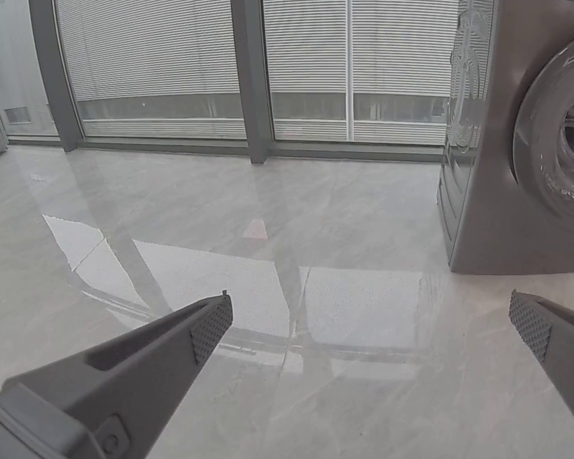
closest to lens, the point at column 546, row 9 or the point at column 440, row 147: point at column 546, row 9
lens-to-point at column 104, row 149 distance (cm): 176.2
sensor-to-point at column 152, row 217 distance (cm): 115.9
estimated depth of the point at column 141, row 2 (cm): 117.5
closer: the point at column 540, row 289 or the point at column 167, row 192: point at column 540, row 289
